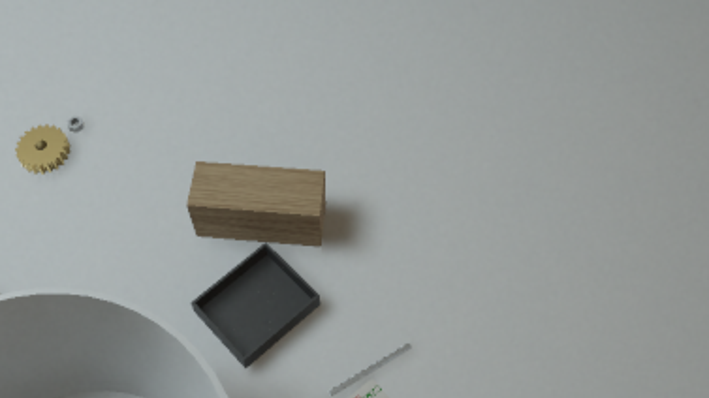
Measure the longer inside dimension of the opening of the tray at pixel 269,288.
71 mm
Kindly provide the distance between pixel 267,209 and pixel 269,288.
65 mm
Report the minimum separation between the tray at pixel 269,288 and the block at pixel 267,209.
9 mm
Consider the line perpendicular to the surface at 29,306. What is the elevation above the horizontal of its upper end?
2 deg
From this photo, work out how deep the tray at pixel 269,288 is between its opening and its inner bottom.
16 mm
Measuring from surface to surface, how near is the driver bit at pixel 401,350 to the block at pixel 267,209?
104 mm
